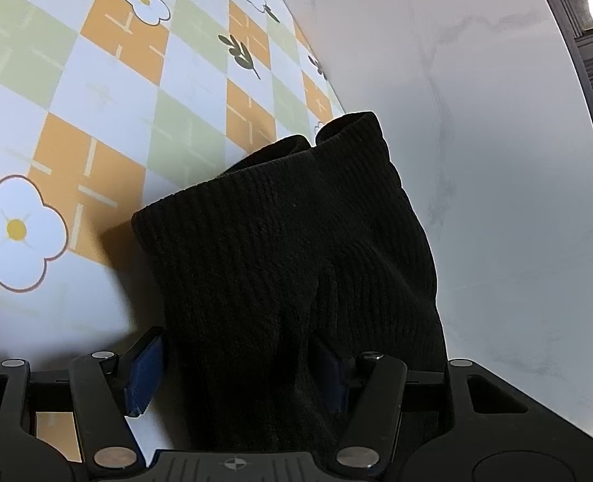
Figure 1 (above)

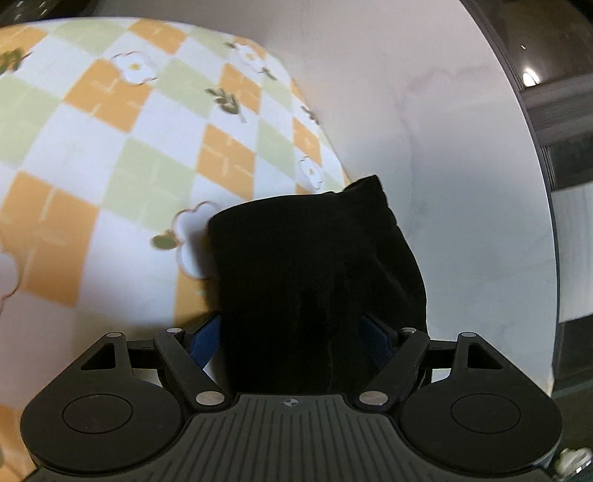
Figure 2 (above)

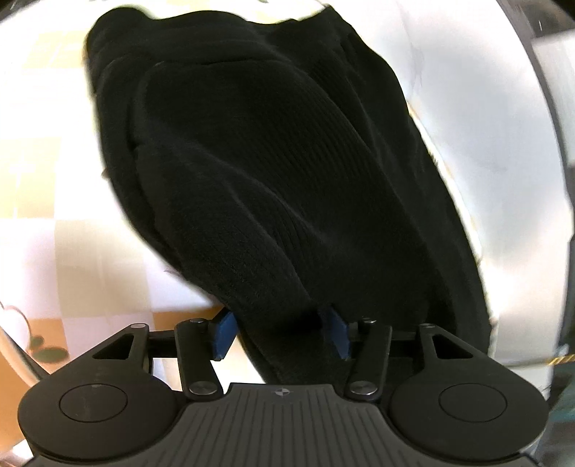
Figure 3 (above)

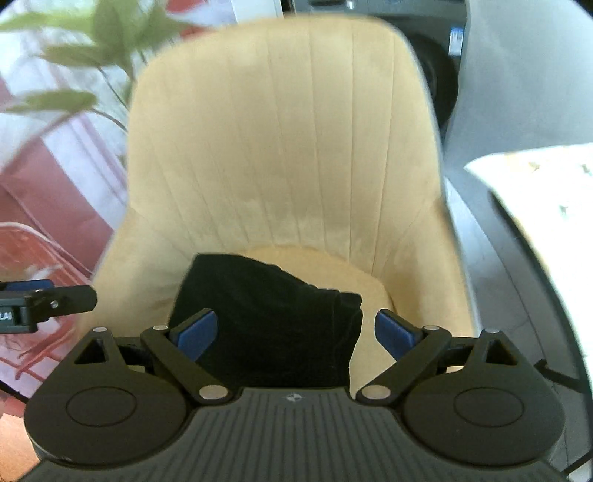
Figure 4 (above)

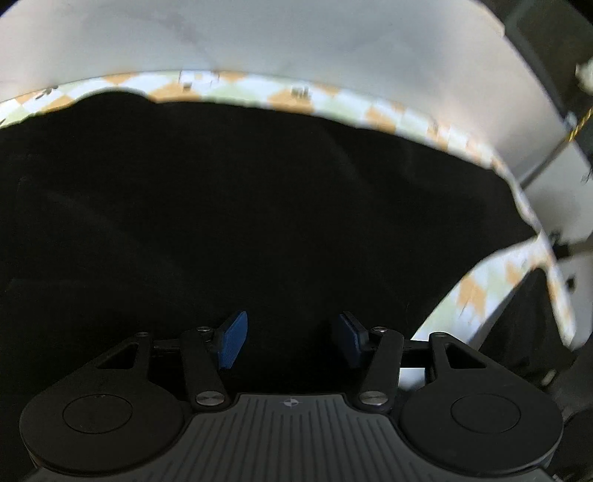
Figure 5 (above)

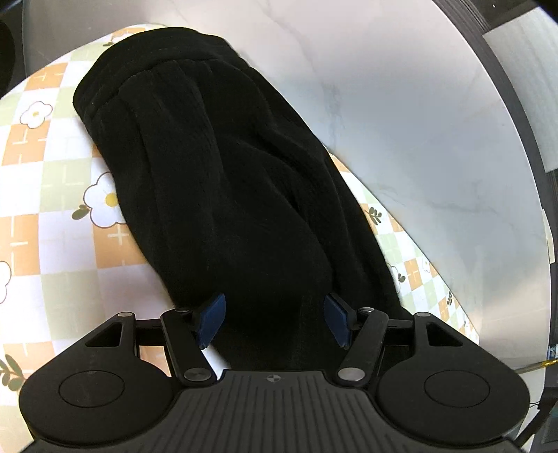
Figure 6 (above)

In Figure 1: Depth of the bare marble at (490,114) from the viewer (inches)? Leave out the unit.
15.7
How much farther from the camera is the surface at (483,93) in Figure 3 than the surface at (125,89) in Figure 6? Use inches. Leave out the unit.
7.5
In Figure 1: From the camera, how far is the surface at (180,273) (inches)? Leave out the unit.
5.5
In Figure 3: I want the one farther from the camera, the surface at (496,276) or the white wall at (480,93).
surface at (496,276)
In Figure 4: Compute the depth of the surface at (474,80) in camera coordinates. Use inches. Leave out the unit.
25.8
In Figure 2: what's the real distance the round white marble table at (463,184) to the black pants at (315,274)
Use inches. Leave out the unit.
10.9
